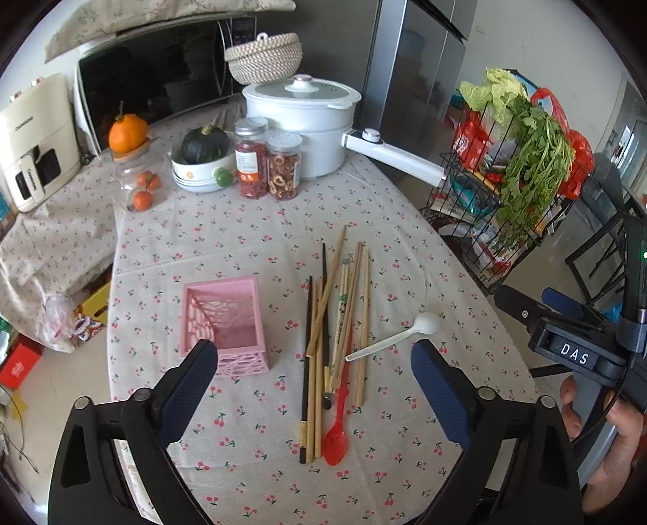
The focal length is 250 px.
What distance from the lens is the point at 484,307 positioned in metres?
0.343

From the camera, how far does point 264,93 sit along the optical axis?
355 millimetres

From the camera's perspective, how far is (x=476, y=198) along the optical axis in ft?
1.467

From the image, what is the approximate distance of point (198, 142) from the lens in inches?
15.24

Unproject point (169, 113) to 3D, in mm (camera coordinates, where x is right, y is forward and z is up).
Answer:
(-352, 426, 382)

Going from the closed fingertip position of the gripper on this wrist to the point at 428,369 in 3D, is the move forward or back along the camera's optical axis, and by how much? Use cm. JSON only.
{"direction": "back", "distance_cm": 4.3}

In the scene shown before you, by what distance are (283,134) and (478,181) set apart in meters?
0.407

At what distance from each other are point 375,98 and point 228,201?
480 mm

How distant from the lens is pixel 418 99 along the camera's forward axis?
679mm

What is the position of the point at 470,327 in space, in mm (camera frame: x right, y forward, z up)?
(237, 320, -84)

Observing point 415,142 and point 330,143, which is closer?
point 330,143

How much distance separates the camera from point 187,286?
0.739 ft

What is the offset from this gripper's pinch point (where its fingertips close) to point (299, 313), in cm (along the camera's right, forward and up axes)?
(-2.3, 19.6, -1.9)

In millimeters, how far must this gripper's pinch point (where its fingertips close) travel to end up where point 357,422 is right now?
188

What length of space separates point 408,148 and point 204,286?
0.997 meters

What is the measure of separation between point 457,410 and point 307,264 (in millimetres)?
322

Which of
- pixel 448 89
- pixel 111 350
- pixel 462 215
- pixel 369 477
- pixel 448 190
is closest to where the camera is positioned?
pixel 369 477

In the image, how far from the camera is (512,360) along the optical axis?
285 millimetres

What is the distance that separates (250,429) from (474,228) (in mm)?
579

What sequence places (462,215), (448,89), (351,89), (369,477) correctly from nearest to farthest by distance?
(369,477) → (351,89) → (462,215) → (448,89)

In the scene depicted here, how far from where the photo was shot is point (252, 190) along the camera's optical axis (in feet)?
1.422

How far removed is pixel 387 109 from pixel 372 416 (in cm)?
71.4

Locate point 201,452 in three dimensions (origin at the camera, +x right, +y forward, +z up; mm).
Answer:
(-132, 208, -207)

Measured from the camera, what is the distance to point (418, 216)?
46.0 centimetres

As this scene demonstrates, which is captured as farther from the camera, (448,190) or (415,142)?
(415,142)

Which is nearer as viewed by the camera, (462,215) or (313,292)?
(313,292)

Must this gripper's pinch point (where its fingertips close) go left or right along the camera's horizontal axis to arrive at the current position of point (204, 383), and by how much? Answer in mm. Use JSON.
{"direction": "left", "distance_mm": 47}
